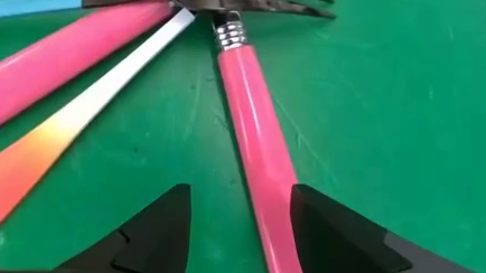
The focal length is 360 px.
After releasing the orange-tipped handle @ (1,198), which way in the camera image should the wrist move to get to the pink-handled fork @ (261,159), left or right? right
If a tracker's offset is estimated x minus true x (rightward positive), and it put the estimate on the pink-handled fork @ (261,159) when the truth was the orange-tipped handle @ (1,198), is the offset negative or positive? positive
